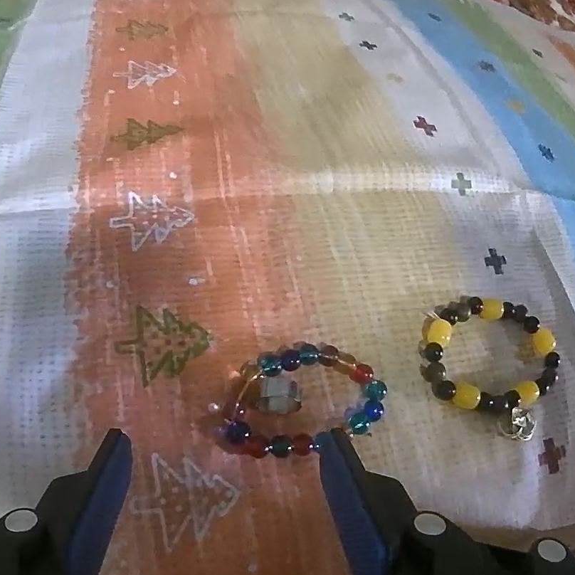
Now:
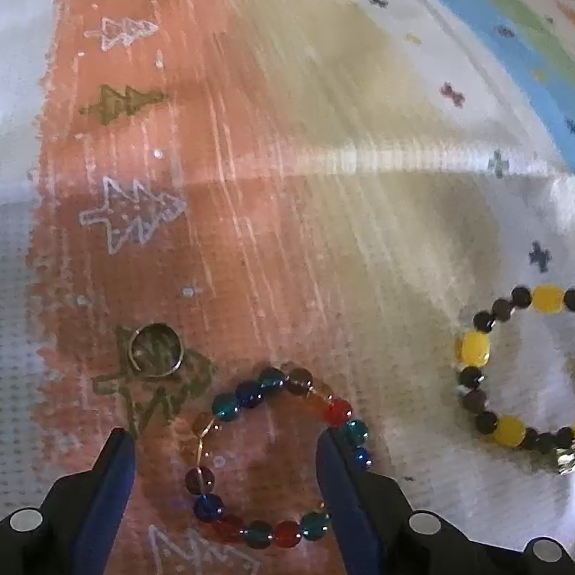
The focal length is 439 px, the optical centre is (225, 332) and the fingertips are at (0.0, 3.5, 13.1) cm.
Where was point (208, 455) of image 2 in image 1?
[204, 402]
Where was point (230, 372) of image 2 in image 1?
[224, 341]
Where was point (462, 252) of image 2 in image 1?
[422, 257]
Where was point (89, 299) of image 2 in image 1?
[115, 284]
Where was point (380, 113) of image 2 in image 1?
[357, 143]
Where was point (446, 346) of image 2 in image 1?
[404, 330]
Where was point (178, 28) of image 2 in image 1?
[192, 71]
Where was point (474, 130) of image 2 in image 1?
[441, 155]
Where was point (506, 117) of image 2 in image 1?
[475, 143]
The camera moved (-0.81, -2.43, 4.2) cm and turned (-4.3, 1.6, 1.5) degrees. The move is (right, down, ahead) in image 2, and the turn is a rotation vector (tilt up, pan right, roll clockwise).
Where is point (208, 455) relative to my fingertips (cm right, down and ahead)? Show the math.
In image 1: (204, 402)
Lens distortion: small
Corrected for the turn = (204, 402) rotated by (4.3, -1.6, -1.5) degrees = (193, 369)
Parallax in y = 369 − 455 = -86 px
Pixels from centre = 369 − 332 = 37 px
Depth = (focal length × move down − pixels from centre × move ahead) ÷ parallax = (439 × (-2.43) − 37 × 4.2) ÷ (-86) = (-1066.77 − 155.4) ÷ (-86) = -1222.17 ÷ (-86) = 14.2 cm
Right of the camera = (x − centre x) × depth ÷ focal length = (208 − 225) × 14.2 ÷ 439 = -0.5 cm
Down from the camera = (y − centre y) × depth ÷ focal length = (455 − 332) × 14.2 ÷ 439 = 4.0 cm
From the fingertips = (right, down, depth) − fingertips = (-0.5, 4.0, 14.2) − (0.0, 3.5, 13.1) = (-0.5, 0.5, 1.1) cm
If I closed now, would that point be between the fingertips? maybe
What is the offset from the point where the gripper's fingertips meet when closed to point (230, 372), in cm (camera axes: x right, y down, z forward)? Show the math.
In image 1: (224, 341)
Lens distortion: small
Corrected for the turn = (224, 341) rotated by (4.3, -1.6, -1.5) degrees = (212, 308)
Parallax in y = 308 − 372 = -64 px
Pixels from centre = 308 − 332 = -24 px
Depth = (focal length × move down − pixels from centre × move ahead) ÷ parallax = (439 × (-2.43) − (-24) × 4.2) ÷ (-64) = (-1066.77 − (-100.8)) ÷ (-64) = -965.97 ÷ (-64) = 15.1 cm
Right of the camera = (x − centre x) × depth ÷ focal length = (230 − 225) × 15.1 ÷ 439 = 0.2 cm
Down from the camera = (y − centre y) × depth ÷ focal length = (372 − 332) × 15.1 ÷ 439 = 1.4 cm
From the fingertips = (right, down, depth) − fingertips = (0.2, 1.4, 15.1) − (0.0, 3.5, 13.1) = (0.2, -2.1, 2.0) cm
If I closed now, would that point be between the fingertips? no
